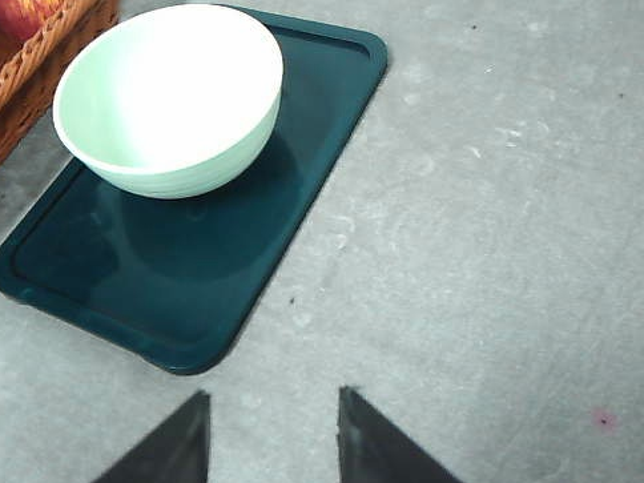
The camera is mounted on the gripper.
> If only the left half of the picture were blacked out, would the bowl located at (168, 103) be mostly blacked out too?
yes
> If the robot was trying to centre the tray located at (164, 278), did its aim overshoot to the right?
yes
